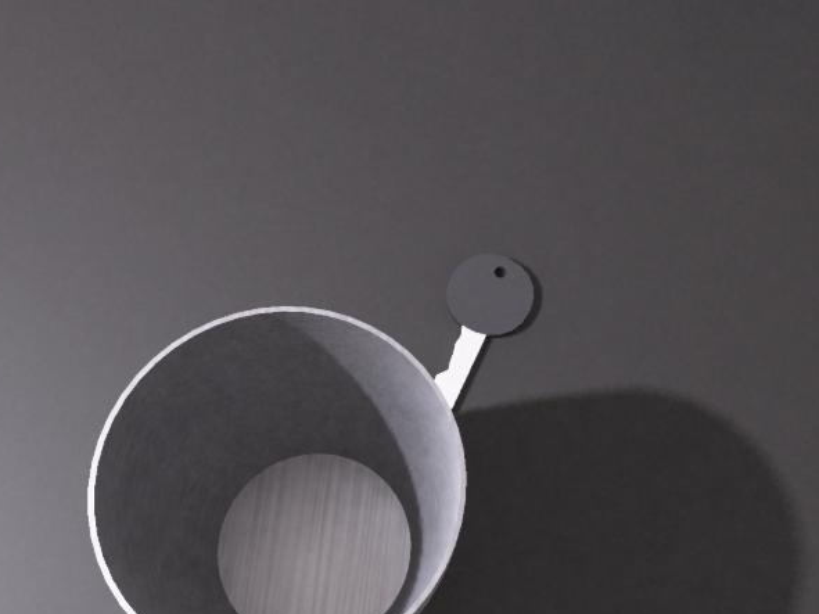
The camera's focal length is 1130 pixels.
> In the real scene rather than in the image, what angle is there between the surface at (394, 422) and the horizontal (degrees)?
81°
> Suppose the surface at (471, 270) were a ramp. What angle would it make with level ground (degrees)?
0°
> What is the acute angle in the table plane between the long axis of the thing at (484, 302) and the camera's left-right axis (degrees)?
74°
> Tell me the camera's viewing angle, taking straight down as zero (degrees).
21°
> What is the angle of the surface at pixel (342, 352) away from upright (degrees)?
3°
